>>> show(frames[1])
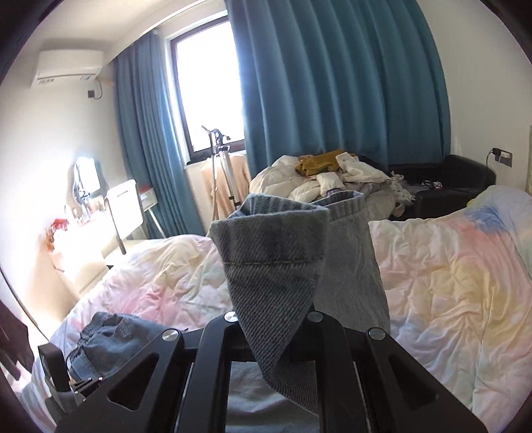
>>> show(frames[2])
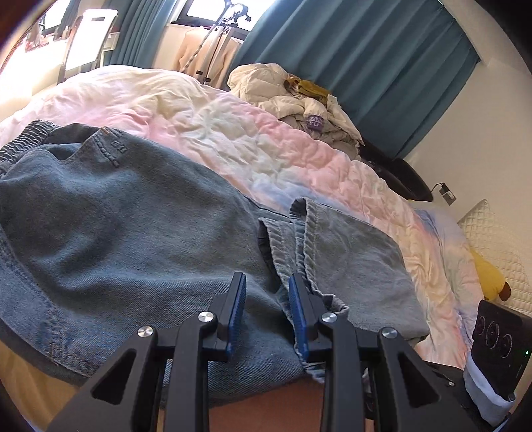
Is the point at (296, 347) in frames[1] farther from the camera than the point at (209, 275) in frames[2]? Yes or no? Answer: No
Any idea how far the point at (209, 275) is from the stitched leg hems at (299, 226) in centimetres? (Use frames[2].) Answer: 12.2cm
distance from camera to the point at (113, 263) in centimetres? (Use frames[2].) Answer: 11.6cm
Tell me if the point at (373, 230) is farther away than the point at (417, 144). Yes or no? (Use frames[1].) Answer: No
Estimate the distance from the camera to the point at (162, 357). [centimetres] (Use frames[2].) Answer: 6.2cm
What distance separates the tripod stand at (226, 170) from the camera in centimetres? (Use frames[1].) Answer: 133.5cm
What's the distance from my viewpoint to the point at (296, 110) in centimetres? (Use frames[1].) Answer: 131.4cm
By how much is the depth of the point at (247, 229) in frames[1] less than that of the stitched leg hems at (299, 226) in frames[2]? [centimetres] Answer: 16.8cm
